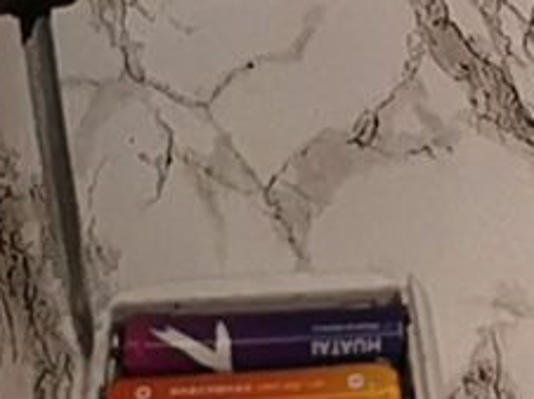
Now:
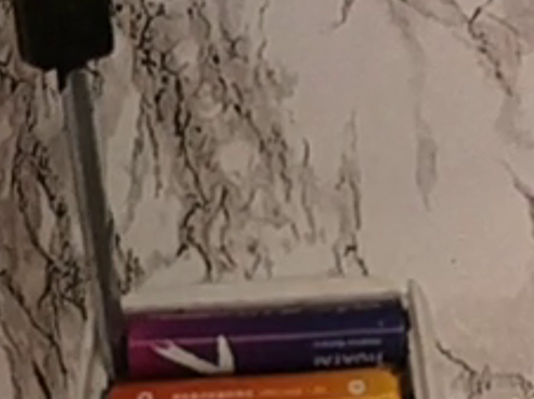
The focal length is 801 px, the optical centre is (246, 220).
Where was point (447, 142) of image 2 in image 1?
hidden
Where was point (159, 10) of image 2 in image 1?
[7, 192]
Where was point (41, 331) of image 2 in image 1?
out of view
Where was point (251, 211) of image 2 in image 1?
hidden
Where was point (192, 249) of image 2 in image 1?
out of view
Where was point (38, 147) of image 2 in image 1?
out of view
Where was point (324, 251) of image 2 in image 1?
out of view
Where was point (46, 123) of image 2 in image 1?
out of view
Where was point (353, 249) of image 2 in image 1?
out of view
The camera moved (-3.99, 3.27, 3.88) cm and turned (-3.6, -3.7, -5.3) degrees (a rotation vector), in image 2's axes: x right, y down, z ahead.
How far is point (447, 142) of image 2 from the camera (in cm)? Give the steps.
Match in image 1: hidden, so can't triangulate
Depth ≈ 21.3 cm
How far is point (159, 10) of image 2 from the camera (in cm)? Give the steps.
Match in image 1: (7, 192)
Lens distortion: too large to triangulate
Depth ≈ 25.7 cm
